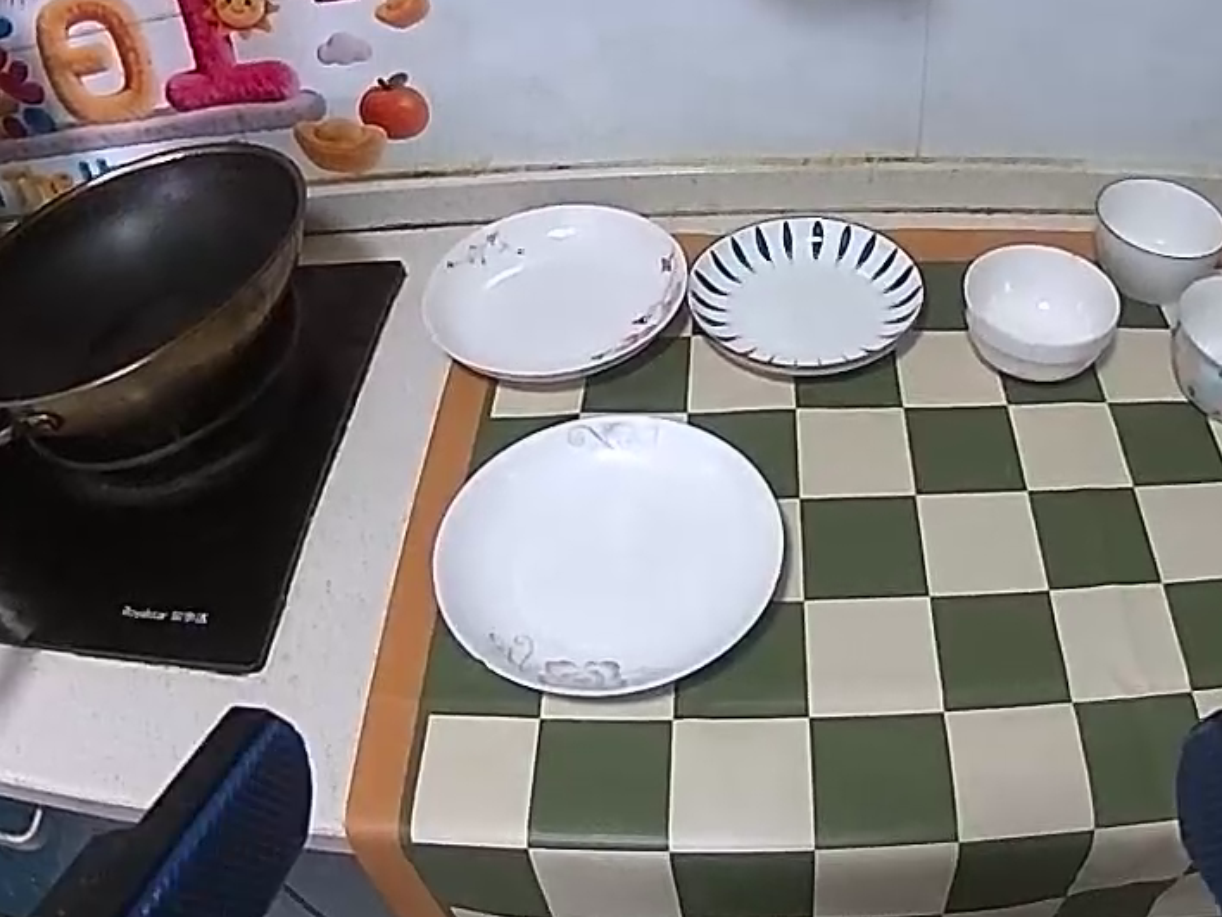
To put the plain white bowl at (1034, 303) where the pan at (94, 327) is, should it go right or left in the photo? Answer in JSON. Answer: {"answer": "left"}
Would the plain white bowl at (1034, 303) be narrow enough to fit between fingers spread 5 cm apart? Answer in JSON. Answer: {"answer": false}
